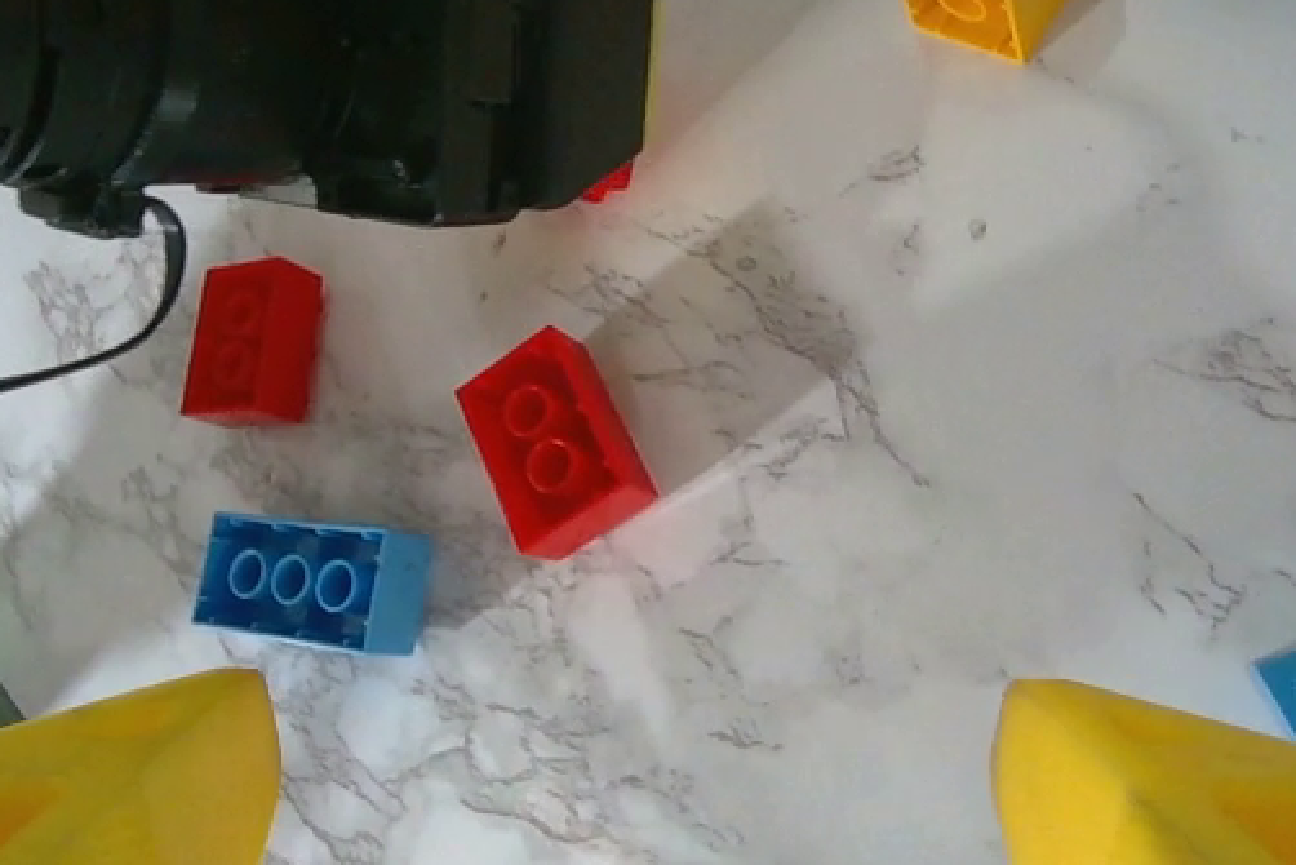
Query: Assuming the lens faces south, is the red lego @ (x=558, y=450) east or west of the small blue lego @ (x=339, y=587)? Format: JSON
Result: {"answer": "west"}
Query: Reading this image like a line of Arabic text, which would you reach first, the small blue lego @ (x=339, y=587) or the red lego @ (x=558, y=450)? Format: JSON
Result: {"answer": "the red lego"}
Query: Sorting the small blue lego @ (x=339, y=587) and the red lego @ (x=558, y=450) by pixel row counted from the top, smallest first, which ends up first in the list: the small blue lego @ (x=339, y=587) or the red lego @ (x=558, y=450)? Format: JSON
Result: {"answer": "the red lego"}
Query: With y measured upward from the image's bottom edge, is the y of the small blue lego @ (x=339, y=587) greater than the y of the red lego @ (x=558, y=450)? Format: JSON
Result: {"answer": "no"}
